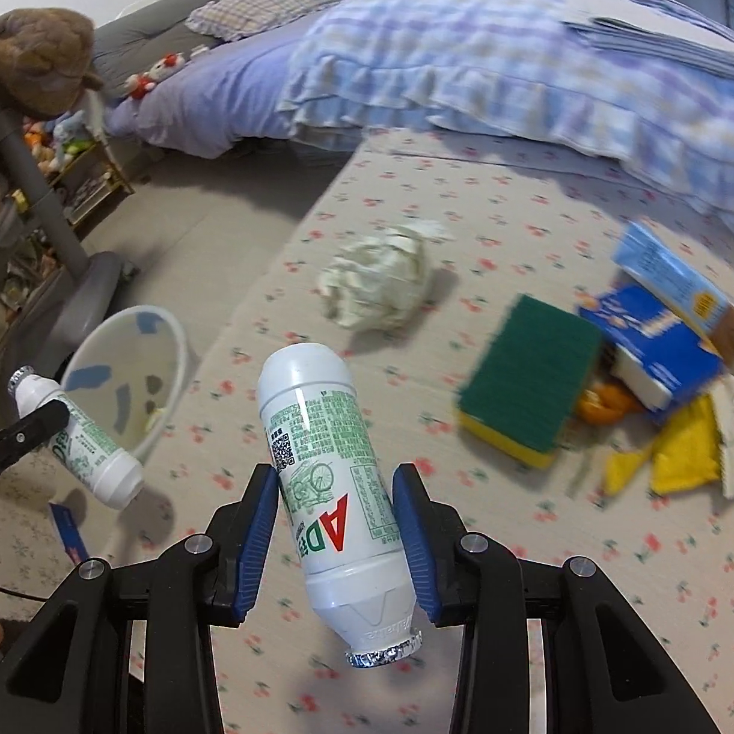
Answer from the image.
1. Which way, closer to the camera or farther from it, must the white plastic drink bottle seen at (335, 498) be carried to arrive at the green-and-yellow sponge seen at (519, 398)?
farther
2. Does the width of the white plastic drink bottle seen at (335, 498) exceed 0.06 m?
no
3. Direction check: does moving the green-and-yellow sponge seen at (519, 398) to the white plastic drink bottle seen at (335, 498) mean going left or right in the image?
left
